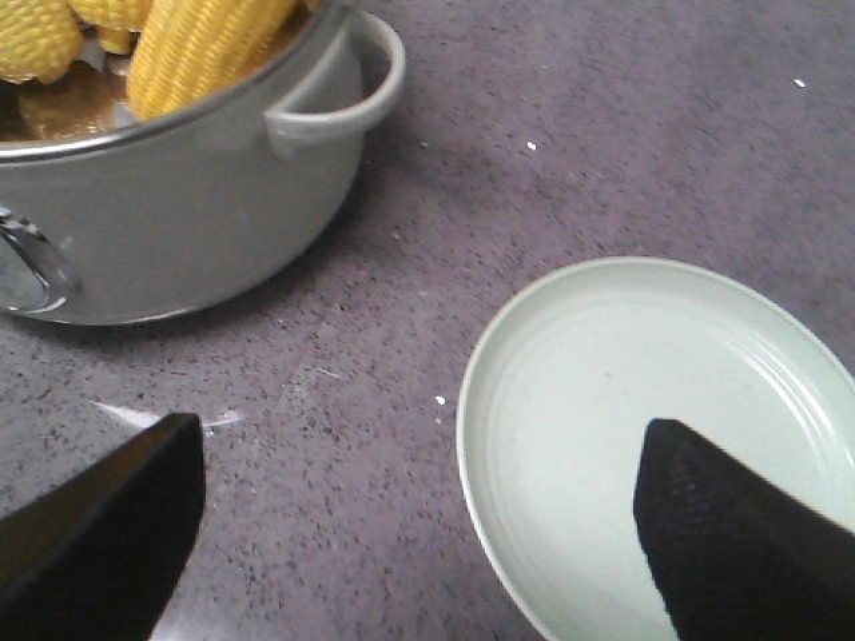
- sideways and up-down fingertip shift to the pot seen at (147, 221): Left by 10.4 cm / up by 0.8 cm
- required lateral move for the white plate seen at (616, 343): Right
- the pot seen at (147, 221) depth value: 25.4 cm
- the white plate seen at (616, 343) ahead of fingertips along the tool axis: 20.8 cm
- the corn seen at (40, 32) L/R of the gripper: Left
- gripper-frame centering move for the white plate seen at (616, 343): Right by 10.0 cm / down by 7.3 cm
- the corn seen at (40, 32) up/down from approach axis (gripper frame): Up by 7.6 cm
